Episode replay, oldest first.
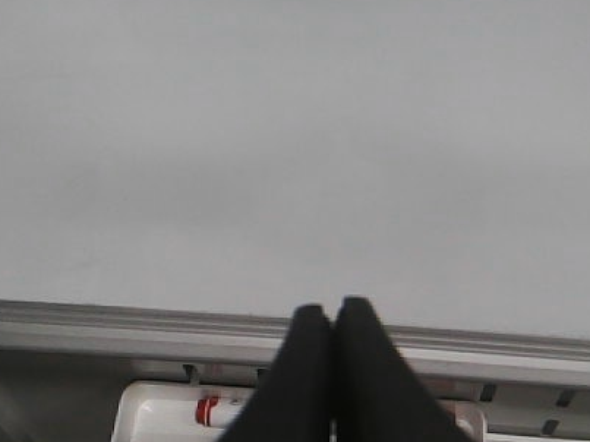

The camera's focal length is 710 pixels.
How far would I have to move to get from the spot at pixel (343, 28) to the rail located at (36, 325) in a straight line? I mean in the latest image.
167 millimetres
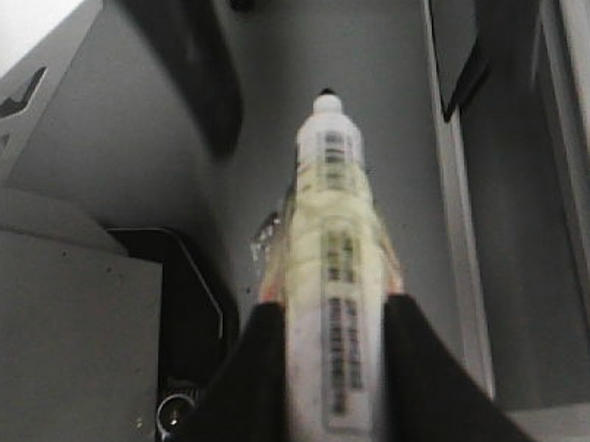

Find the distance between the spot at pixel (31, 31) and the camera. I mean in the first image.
244 millimetres
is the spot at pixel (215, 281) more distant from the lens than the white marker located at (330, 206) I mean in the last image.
Yes
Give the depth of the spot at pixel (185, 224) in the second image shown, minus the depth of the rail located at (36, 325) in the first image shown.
886 millimetres
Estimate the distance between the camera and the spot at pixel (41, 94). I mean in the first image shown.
252 millimetres
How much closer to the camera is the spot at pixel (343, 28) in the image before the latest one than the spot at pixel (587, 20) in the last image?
102 millimetres
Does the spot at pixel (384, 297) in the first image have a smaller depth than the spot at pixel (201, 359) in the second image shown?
Yes
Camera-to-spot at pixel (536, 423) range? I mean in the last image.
518 millimetres
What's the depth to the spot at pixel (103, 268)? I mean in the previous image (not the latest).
279 millimetres
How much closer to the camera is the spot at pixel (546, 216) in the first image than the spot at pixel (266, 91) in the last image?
1004 millimetres
